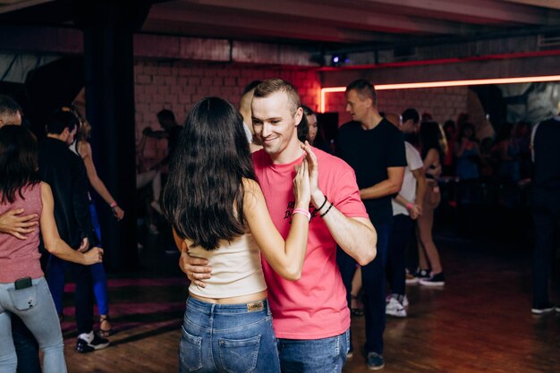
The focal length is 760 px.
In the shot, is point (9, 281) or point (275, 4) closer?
point (9, 281)

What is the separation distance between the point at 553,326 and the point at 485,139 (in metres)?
7.47

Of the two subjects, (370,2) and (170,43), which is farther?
(170,43)

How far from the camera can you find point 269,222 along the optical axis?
2.13m

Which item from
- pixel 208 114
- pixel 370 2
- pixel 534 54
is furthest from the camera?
pixel 534 54

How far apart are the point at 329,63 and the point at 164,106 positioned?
2.70m

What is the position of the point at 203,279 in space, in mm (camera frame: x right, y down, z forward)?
(-223, 272, 2217)

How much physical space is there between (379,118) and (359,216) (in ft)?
7.20

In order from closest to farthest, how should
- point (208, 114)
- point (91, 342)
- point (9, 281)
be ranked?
point (208, 114), point (9, 281), point (91, 342)

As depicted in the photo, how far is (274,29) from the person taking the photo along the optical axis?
994cm

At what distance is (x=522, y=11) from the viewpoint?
29.7 ft

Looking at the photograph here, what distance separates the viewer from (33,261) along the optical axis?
2.98 m

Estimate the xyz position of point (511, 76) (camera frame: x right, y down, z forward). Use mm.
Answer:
(3204, -1524, 10523)

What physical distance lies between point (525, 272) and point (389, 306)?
2.34 meters

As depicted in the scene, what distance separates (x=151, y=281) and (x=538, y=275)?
3.44 meters

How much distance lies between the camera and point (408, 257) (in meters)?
8.46

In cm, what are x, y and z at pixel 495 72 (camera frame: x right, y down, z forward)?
(302, -161, 1066)

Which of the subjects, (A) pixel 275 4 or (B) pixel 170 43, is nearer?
(A) pixel 275 4

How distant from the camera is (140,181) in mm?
10047

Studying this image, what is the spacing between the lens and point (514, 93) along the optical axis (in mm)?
12195

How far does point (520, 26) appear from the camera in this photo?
9.78 metres

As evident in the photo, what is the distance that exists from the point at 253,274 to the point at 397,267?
3.69 meters

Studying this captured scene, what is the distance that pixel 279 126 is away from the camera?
90.8 inches
